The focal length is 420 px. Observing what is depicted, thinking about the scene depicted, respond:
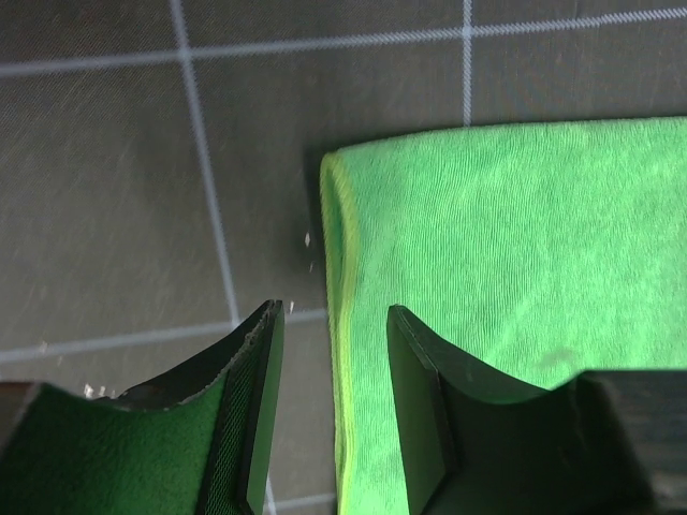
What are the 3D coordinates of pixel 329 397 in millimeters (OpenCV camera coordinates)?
(-7, 66, 203)

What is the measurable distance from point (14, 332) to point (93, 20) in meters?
0.13

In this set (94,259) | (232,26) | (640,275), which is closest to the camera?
(232,26)

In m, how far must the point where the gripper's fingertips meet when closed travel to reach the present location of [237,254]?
0.05

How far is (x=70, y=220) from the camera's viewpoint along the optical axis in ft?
0.53

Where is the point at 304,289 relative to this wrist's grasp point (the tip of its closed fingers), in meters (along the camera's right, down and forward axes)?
(-0.014, -0.006, 0.034)

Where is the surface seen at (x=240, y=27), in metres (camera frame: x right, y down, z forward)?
(-0.037, -0.082, 0.148)

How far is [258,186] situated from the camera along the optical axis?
0.17m

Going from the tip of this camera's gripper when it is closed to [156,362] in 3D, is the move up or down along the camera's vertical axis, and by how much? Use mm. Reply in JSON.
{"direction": "down", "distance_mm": 27}

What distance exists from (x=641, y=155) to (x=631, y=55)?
41 millimetres

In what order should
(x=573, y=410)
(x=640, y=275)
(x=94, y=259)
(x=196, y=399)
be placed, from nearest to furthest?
(x=573, y=410) < (x=196, y=399) < (x=94, y=259) < (x=640, y=275)

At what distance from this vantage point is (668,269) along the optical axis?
0.20 m

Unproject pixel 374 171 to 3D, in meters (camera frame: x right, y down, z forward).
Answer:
(0.012, -0.036, 0.170)

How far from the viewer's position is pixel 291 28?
150 millimetres

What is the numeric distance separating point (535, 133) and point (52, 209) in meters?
0.19

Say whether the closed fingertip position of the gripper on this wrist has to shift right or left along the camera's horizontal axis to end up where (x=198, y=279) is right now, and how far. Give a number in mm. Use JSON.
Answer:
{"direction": "left", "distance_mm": 58}

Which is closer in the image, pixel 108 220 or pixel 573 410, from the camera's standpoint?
pixel 573 410

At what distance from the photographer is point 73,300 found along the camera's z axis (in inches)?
6.79

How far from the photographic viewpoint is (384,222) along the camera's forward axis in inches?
6.99

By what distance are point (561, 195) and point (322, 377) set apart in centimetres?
13.5

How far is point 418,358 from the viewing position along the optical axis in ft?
0.30

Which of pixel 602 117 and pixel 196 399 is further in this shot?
pixel 602 117

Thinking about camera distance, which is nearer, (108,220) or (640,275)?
(108,220)

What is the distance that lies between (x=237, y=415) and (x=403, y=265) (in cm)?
11.7

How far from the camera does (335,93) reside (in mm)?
159

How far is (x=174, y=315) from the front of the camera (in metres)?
0.18

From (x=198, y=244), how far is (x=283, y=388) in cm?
7.9
